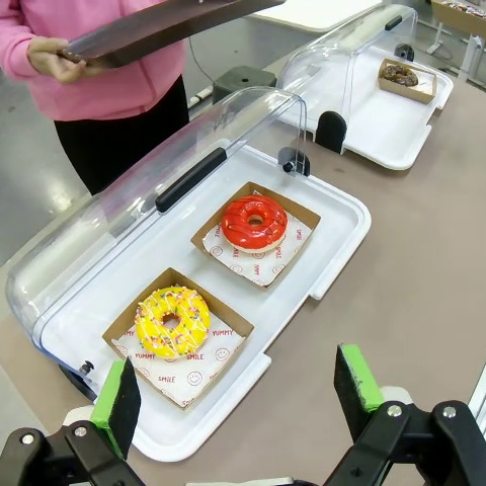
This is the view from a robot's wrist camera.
### Is the yellow donut at (179,303) narrow enough to go between the gripper's fingers at their full opening of 60mm? Write 1 for yes and 0 for no.
0

### From the camera's view, does the yellow donut at (179,303) sit to the right or to the left of the red-iced donut at (253,222)?
Left

### To get to the yellow donut at (179,303), what vertical direction in the photo does the red-iced donut at (253,222) need to move in?
Down

